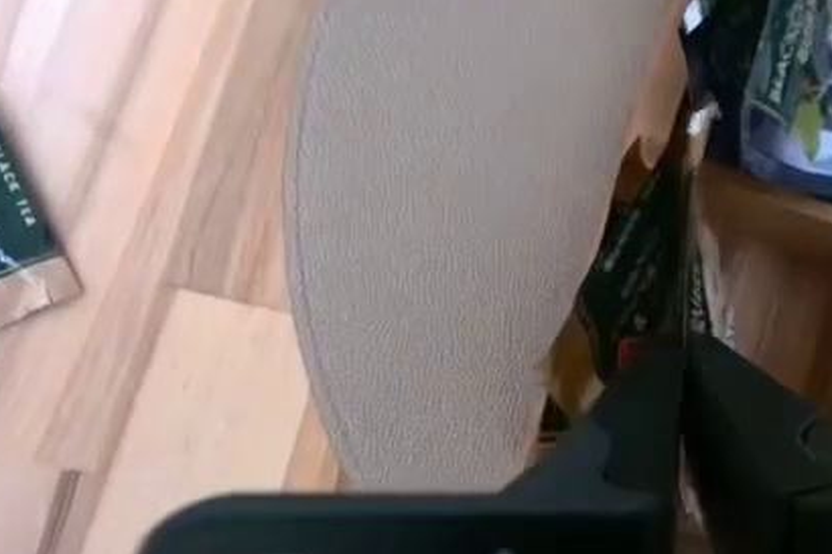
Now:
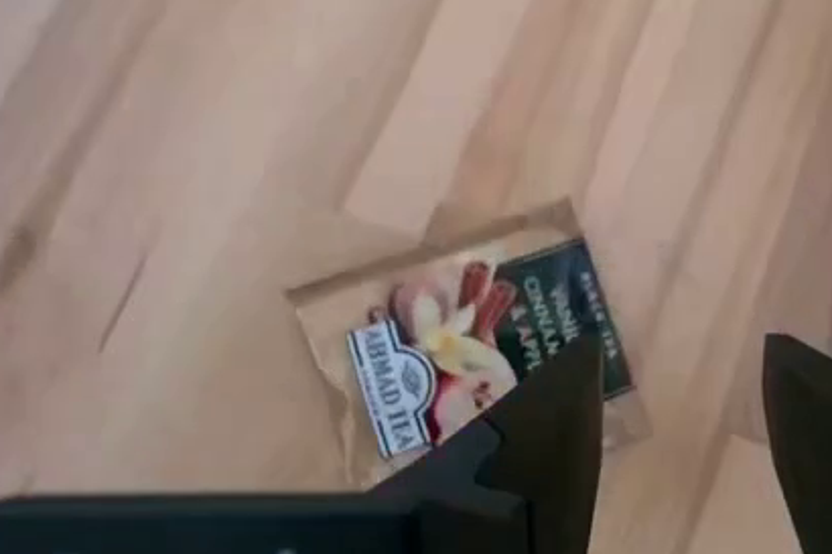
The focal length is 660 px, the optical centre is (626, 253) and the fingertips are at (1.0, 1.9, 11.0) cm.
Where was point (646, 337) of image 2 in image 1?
[75, 201]
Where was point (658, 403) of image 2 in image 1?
[92, 262]
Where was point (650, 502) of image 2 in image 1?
[87, 359]
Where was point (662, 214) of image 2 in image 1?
[91, 78]
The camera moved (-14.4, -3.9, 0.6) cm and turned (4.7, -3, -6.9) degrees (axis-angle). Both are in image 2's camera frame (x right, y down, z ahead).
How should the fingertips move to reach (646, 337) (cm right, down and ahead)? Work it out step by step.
Same point in image 1: (75, 201)
Lens distortion: small
Without the rotation = (75, 201) rotated by (-4.7, 3, 6.9) degrees = (141, 195)
Parallax in x = 141 − 646 = -505 px
Pixels from centre = 141 − 626 = -485 px
Depth = (focal length × move right − pixels from centre × move ahead) / parallax = (660 × (-14.4) − (-485) × 0.6) / (-505) = (-9504 − (-291)) / (-505) = -9213 / (-505) = 18.2 cm
Right of the camera = (x − centre x) × depth / focal length = (646 − 626) × 18.2 / 660 = 0.6 cm
Down from the camera = (y − centre y) × depth / focal length = (337 − 253) × 18.2 / 660 = 2.3 cm
From the fingertips = (right, down, depth) − fingertips = (0.6, 2.3, 18.2) − (1.0, 1.9, 11.0) = (-0.4, 0.4, 7.2) cm
If I closed now, would that point be between the fingertips? no
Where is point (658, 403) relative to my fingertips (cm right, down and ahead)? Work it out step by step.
Same point in image 1: (92, 262)
Lens distortion: small
Without the rotation = (92, 262) rotated by (-4.7, 3, 6.9) degrees = (146, 255)
Parallax in x = 146 − 658 = -512 px
Pixels from centre = 146 − 626 = -480 px
Depth = (focal length × move right − pixels from centre × move ahead) / parallax = (660 × (-14.4) − (-480) × 0.6) / (-512) = (-9504 − (-288)) / (-512) = -9216 / (-512) = 18.0 cm
Right of the camera = (x − centre x) × depth / focal length = (658 − 626) × 18.0 / 660 = 0.9 cm
Down from the camera = (y − centre y) × depth / focal length = (403 − 253) × 18.0 / 660 = 4.1 cm
From the fingertips = (right, down, depth) − fingertips = (0.9, 4.1, 18.0) − (1.0, 1.9, 11.0) = (-0.1, 2.2, 7.0) cm
If I closed now, would that point be between the fingertips? no
